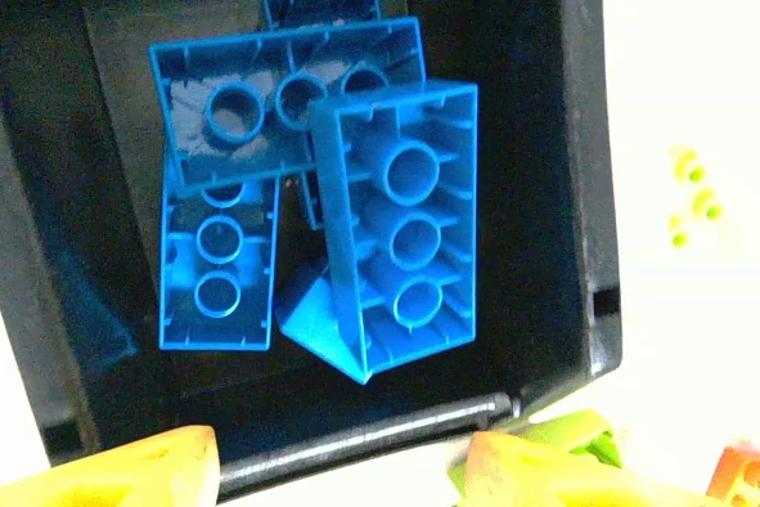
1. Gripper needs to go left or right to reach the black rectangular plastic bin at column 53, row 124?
Left
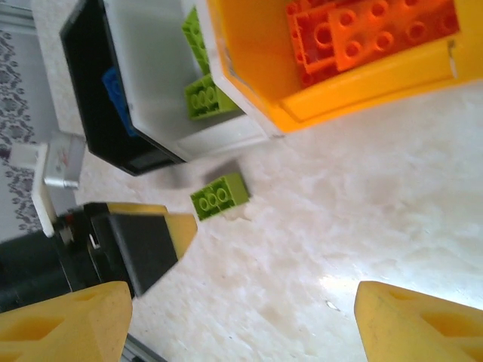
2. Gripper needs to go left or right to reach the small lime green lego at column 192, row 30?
Left
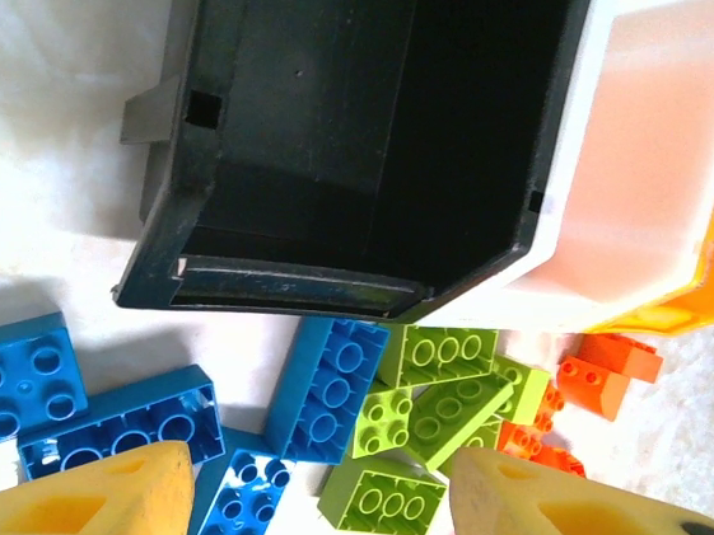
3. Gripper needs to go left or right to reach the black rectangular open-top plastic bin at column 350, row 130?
Right
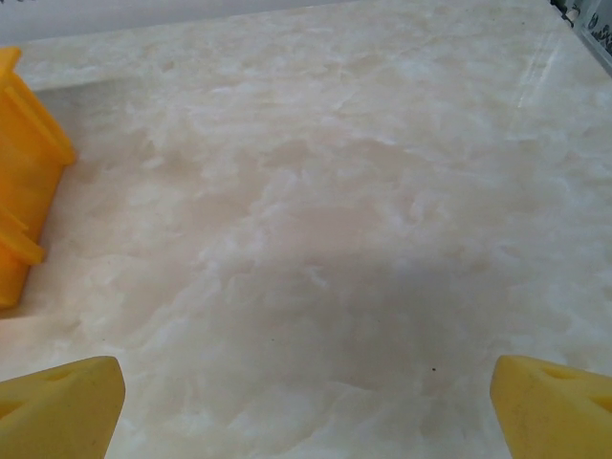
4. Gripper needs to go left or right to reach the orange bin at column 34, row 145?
Left
